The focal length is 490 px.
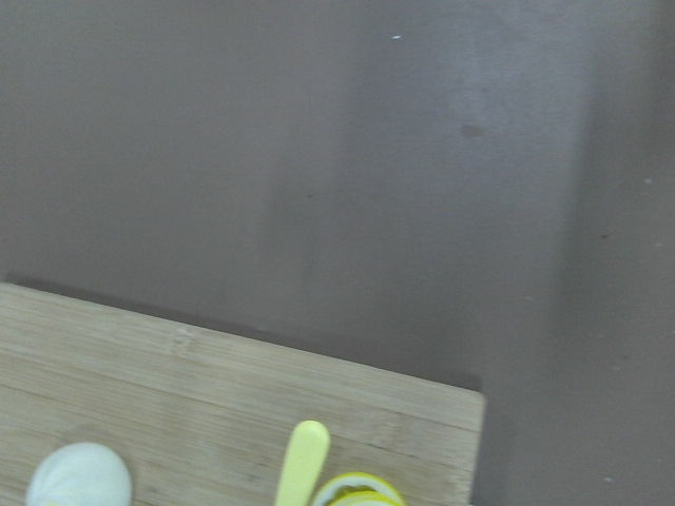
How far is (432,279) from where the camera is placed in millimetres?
306

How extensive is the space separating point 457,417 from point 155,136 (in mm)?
274

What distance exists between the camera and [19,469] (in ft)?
1.04

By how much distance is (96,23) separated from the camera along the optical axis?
363mm

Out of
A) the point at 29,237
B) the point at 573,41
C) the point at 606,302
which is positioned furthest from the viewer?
the point at 29,237

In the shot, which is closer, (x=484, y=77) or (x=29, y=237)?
(x=484, y=77)

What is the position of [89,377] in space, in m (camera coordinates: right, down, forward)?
(-0.164, 0.083, 0.319)

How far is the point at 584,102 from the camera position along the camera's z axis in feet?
1.00

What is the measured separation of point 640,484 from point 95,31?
470 mm

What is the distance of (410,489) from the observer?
0.914ft

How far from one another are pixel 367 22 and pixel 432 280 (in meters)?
0.18

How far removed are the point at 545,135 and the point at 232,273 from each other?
22.1cm

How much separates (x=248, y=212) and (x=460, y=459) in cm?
20.2

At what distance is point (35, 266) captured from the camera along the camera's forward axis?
0.35 meters

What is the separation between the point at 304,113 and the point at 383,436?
0.21m

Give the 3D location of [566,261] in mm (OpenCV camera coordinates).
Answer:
(138, 6, 296)

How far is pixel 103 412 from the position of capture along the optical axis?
31.5 cm

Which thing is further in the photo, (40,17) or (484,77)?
(40,17)

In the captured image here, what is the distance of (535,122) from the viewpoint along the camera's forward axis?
309 mm

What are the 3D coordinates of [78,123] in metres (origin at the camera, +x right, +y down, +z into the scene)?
(-0.190, -0.093, 0.356)

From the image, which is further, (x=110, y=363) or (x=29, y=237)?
(x=29, y=237)

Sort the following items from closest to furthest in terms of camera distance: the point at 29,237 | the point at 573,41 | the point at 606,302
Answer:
1. the point at 606,302
2. the point at 573,41
3. the point at 29,237

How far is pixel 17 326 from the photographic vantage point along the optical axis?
33.0cm
